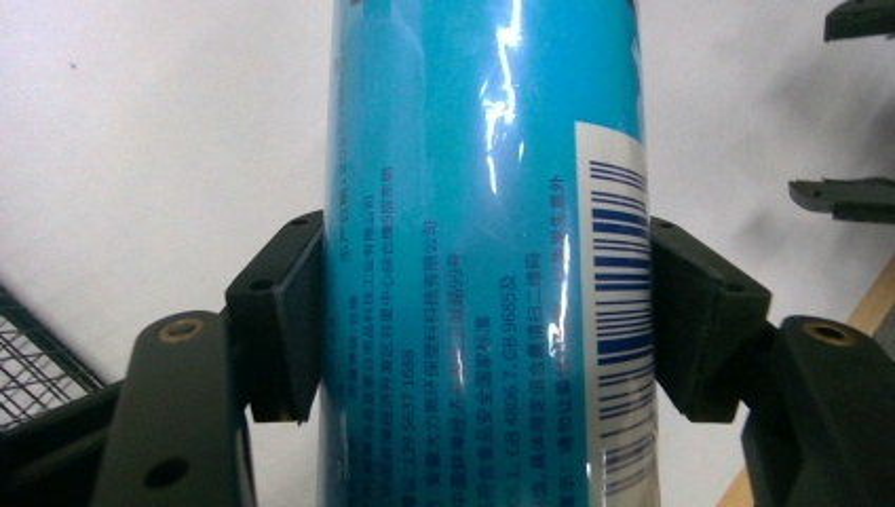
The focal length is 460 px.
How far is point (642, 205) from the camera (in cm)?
8.4
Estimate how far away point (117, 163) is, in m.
0.208
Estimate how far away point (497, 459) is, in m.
0.067
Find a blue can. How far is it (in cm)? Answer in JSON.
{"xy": [488, 396], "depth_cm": 6.8}
